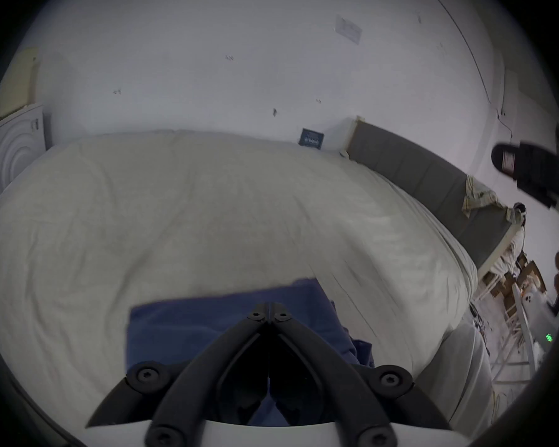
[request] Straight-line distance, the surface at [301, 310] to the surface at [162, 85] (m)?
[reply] 1.163 m.
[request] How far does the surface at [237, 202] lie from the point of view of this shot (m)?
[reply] 0.364 m.
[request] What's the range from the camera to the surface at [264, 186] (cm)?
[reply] 45.4 cm.
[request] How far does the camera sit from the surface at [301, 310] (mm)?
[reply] 205 mm.
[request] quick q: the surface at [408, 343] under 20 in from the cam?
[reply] Yes.
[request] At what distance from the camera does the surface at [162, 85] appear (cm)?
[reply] 62.5 cm.
